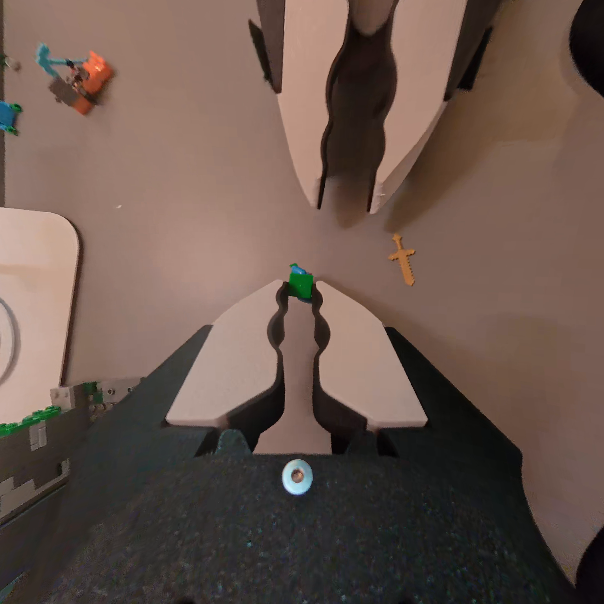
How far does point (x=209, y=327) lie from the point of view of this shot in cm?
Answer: 9.3 centimetres.
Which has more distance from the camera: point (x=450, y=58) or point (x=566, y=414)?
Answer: Point (x=566, y=414).
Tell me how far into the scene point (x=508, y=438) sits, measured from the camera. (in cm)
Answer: 16.2 centimetres.
